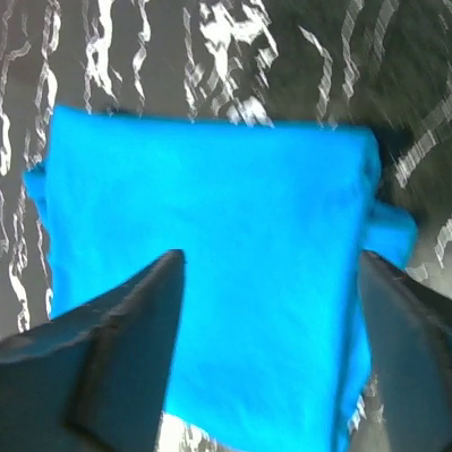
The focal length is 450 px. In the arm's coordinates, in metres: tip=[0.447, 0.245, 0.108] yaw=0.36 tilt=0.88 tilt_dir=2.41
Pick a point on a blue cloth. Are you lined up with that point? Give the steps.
Blue cloth: pixel (269, 209)
Where the gripper would land if it went straight down: (344, 227)
Error right in the image ≈ -0.040 m
Error up in the image ≈ 0.007 m
Image right, in the arm's axes = (cos(yaw), sin(yaw)) = (cos(0.36), sin(0.36)) = (0.936, 0.352)
Image up, in the arm's axes = (-sin(yaw), cos(yaw)) = (-0.352, 0.936)
Move = error right × image right + error up × image up = -0.040 × (0.936, 0.352) + 0.007 × (-0.352, 0.936) = (-0.040, -0.008) m
New position = tip + move = (0.447, 0.245) + (-0.040, -0.008) = (0.407, 0.237) m
Distance to move = √((-0.040)² + (-0.008)²) = 0.041 m
Lined up (within 0.02 m)? 0.041 ≥ 0.02, so no
